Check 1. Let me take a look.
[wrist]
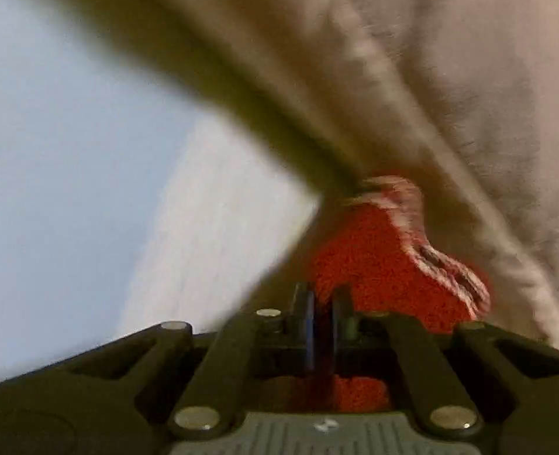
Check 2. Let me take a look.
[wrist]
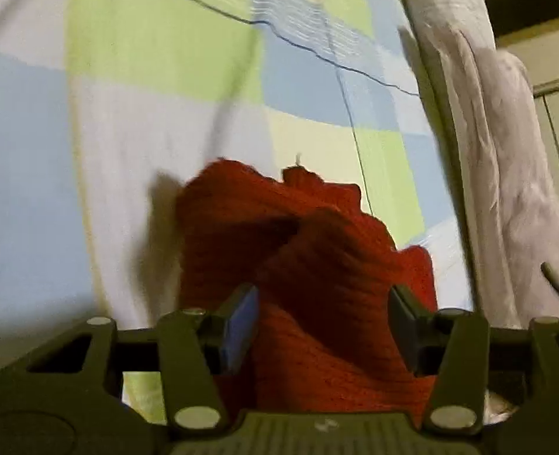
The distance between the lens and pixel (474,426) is 2.3 inches.
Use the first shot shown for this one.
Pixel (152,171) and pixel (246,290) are 2.3 inches apart.
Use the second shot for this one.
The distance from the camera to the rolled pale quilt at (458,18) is 28.4 inches.
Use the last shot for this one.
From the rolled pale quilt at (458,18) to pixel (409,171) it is 15.1 inches.
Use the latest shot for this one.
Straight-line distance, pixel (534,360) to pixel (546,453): 1.3 inches.
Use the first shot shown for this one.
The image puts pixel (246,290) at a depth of 6.8 inches.
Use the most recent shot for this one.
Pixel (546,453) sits 1.9 inches from the camera.
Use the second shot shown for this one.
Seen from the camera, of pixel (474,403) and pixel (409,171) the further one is pixel (409,171).
